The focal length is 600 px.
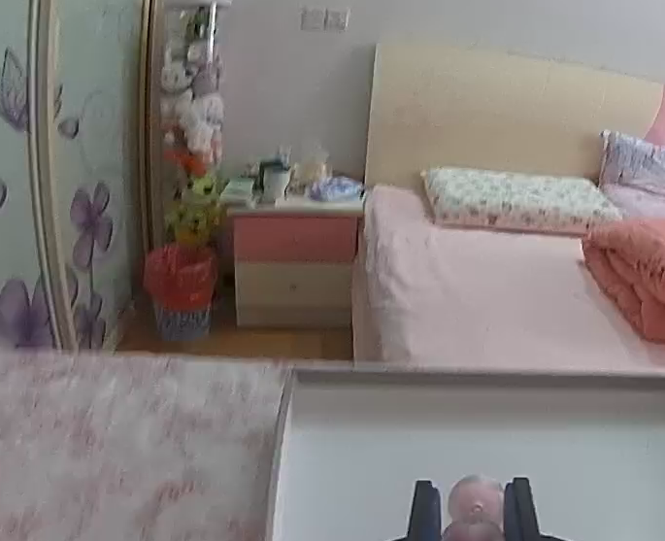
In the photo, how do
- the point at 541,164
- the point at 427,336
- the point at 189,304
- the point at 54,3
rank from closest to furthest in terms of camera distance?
the point at 427,336, the point at 54,3, the point at 189,304, the point at 541,164

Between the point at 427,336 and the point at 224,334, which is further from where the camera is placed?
the point at 224,334

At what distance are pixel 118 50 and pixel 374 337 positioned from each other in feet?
4.54

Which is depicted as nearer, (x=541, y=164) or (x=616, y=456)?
(x=616, y=456)

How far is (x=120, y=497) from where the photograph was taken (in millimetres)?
344

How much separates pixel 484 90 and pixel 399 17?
0.44 meters

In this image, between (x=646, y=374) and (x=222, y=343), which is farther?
(x=222, y=343)

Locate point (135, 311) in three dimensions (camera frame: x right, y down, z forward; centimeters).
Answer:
(-78.3, 13.8, 226.6)

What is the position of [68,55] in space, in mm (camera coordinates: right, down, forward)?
(-793, -631, 1544)

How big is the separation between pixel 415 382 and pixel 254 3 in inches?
82.53

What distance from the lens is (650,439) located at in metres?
0.39

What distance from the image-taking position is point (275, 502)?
1.020 feet

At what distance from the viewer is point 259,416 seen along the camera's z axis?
17.09 inches

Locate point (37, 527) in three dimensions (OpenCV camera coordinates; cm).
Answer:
(-19.2, 14.6, 31.3)

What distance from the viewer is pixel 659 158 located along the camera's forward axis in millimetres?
2122

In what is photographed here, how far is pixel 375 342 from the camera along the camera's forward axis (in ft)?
4.56

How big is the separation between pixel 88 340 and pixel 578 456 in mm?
1747

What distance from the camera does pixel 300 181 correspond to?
86.97 inches

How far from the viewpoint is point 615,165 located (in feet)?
7.05

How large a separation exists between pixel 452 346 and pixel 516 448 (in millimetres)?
813

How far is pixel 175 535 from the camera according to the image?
31.6cm

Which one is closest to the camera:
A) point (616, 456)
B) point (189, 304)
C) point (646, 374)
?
point (616, 456)

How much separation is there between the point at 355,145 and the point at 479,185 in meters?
0.56
